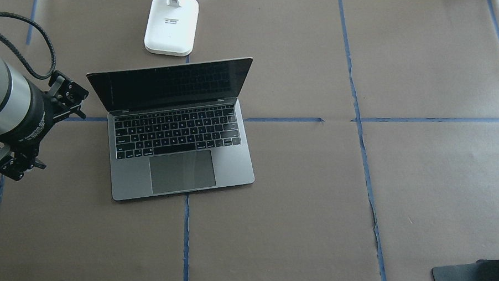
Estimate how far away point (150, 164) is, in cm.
85.0
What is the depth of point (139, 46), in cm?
97.1
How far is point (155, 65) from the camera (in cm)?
93.4
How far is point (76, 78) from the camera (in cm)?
93.2
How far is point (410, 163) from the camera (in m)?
0.86
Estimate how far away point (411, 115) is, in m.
0.90
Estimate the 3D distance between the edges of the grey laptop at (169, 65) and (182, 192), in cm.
30.5
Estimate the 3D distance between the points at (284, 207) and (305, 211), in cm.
4.5
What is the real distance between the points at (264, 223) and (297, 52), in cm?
44.9
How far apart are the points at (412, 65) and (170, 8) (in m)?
0.62
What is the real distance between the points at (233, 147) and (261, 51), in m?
0.28
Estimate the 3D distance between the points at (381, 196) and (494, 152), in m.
0.29
